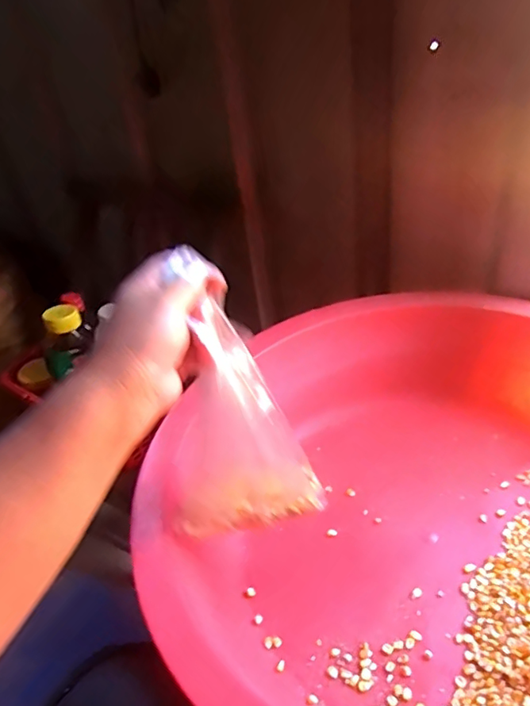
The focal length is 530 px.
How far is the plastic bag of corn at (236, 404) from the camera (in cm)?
46.7
